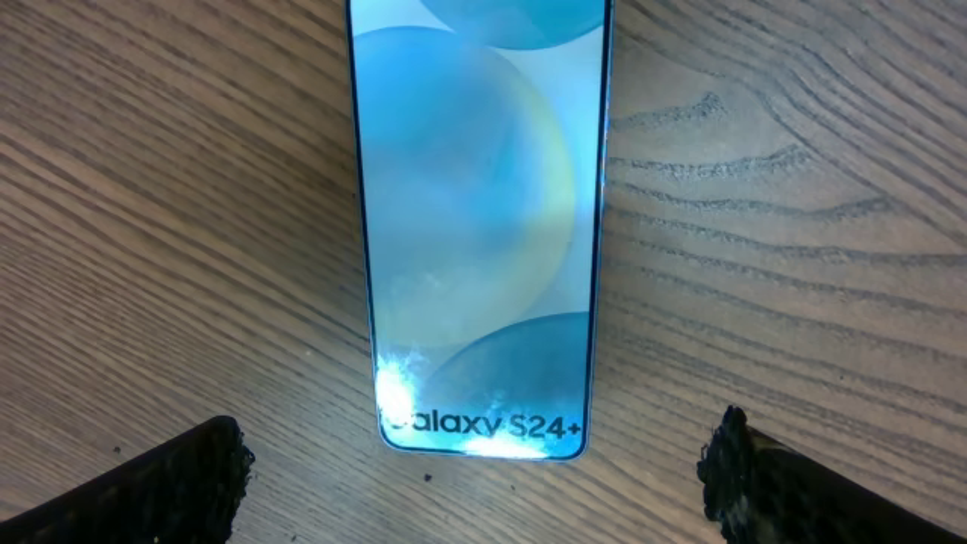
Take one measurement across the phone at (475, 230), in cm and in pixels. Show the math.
Real size ≈ 7.4 cm
Opposite edges: (363, 230), (599, 230)
Size in pixels = 599 - 363 = 236 px
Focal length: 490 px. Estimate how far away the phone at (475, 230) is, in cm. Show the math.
Distance from the camera = focal length · real size / size in pixels = 490 · 7.4 / 236 = 15.4 cm
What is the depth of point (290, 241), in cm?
17.2
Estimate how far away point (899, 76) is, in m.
0.138
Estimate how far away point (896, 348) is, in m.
0.160
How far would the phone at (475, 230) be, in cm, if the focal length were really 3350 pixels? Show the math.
Distance from the camera = focal length · real size / size in pixels = 3350 · 7.4 / 236 = 105.0 cm
